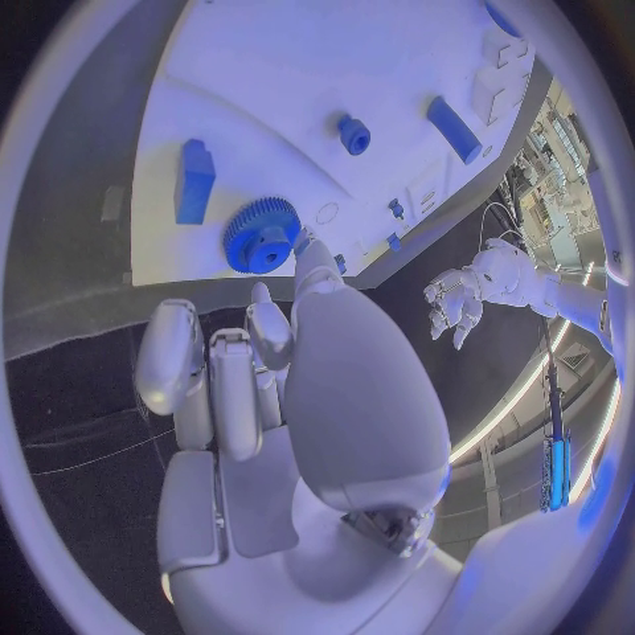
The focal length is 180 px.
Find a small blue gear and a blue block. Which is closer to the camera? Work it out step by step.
Small blue gear: at (261, 237), depth ≈ 11.1 cm
Blue block: at (197, 175), depth ≈ 4.7 cm
Comparison: 4.7 < 11.1
Answer: blue block
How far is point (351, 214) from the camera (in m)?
0.177
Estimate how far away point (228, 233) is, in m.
0.109
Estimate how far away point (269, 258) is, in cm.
12.7
